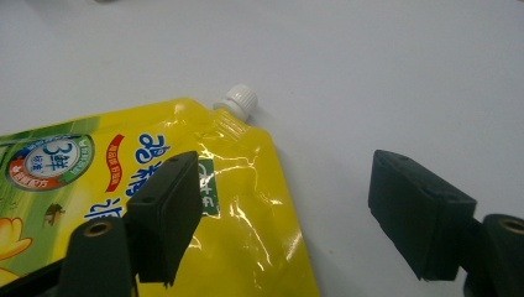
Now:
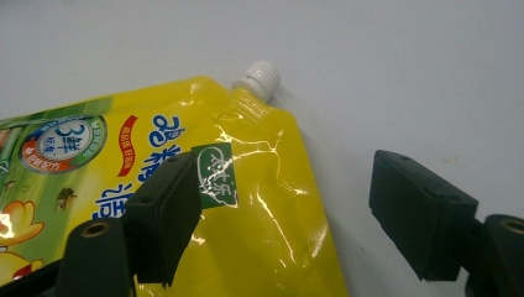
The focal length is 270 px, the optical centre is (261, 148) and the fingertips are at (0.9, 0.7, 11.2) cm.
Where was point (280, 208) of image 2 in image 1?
[258, 217]
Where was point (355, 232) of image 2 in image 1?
[323, 237]
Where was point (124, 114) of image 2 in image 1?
[111, 133]
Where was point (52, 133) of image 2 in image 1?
[40, 151]
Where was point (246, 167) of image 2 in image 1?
[227, 181]
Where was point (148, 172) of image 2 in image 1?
[136, 187]
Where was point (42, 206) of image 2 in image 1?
[30, 222]
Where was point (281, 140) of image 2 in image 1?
[258, 156]
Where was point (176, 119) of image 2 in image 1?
[161, 137]
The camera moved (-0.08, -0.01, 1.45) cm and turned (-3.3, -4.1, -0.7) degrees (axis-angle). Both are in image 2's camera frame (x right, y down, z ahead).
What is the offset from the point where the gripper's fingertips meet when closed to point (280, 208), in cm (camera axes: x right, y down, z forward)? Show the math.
Same point in image 1: (258, 217)
Lens distortion: small
Corrected for the turn = (258, 217) rotated by (3.3, 4.1, 0.7) degrees = (277, 201)
Shift in y = 201 − 208 = -7 px, too small to triangulate
Depth by eye ≈ 11.3 cm
Right of the camera = (x − centre x) × depth / focal length = (280 − 261) × 11.3 / 270 = 0.8 cm
Down from the camera = (y − centre y) × depth / focal length = (208 − 148) × 11.3 / 270 = 2.5 cm
Offset = (right, down, depth) − fingertips = (0.8, 2.5, 11.3) − (0.9, 0.7, 11.2) = (-0.1, 1.8, 0.1) cm
Would closing now pinch that exact spot? maybe
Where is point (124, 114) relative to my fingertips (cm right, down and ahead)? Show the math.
Same point in image 1: (111, 133)
Lens distortion: small
Corrected for the turn = (111, 133) rotated by (3.3, 4.1, 0.7) degrees = (135, 116)
Shift in x = 135 − 124 = 11 px
Pixels from centre = 135 − 261 = -126 px
Depth = (focal length × move right − pixels from centre × move ahead) / shift = (270 × (-0.08) − (-126) × 1.45) / 11 = (-21.6 − (-182.7)) / 11 = 161.1 / 11 = 14.6 cm
Right of the camera = (x − centre x) × depth / focal length = (124 − 261) × 14.6 / 270 = -7.4 cm
Down from the camera = (y − centre y) × depth / focal length = (114 − 148) × 14.6 / 270 = -1.8 cm
Offset = (right, down, depth) − fingertips = (-7.4, -1.8, 14.6) − (0.9, 0.7, 11.2) = (-8.3, -2.5, 3.4) cm
Would closing now pinch that exact spot? no
